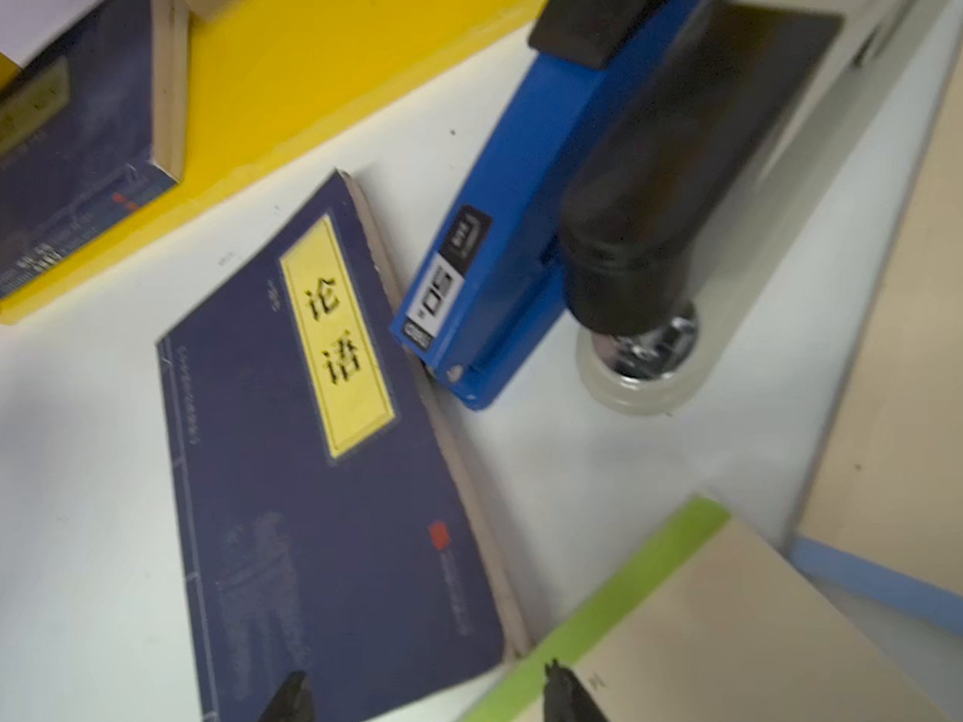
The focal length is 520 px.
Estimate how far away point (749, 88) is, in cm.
9.5
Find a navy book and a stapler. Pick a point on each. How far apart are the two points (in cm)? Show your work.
Navy book: at (347, 582), depth ≈ 17.1 cm
Stapler: at (694, 103), depth ≈ 9.9 cm
Gap in the image plane ≈ 13.3 cm
Depth gap = 17.1 − 9.9 = 7.2 cm
Distance = √(gap in the image plane² + depth gap²) = √(13.3² + 7.2²) = 15.1 cm
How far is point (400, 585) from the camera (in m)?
0.160
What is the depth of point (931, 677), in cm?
10.5
